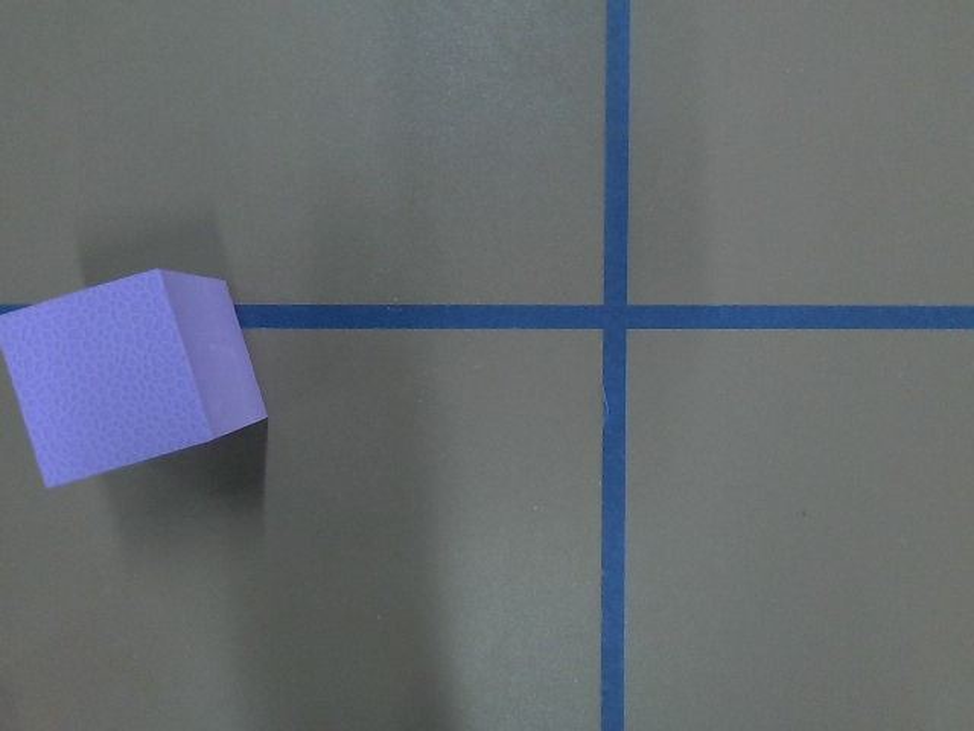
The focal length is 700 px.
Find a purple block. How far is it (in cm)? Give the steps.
Position in the image: (133, 372)
Endpoints: (20, 404), (241, 335)
Span in pixels = √((241 - 20)² + (404 - 335)²) = 232 px
Actual span ≈ 8.2 cm
Distance = focal length · actual span / span in pixels = 700 · 8.2 / 232 = 24.7 cm
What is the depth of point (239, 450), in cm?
30.4
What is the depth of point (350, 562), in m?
0.306
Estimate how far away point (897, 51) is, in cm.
29.7
